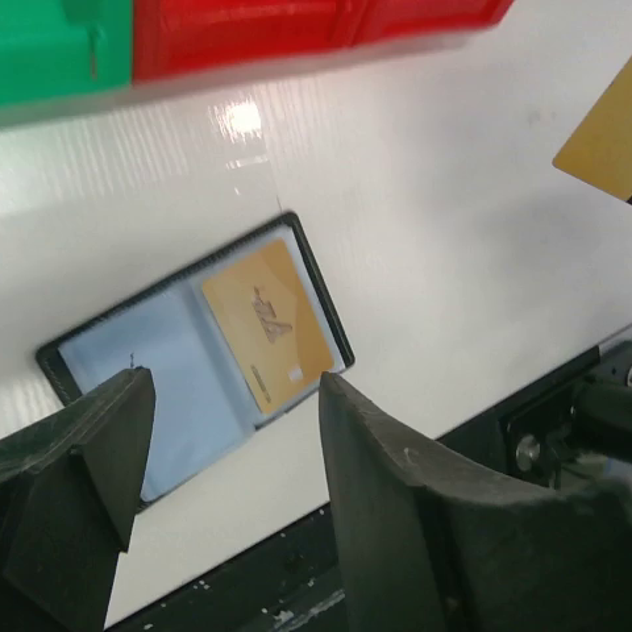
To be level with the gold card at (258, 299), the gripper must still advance 10 cm.
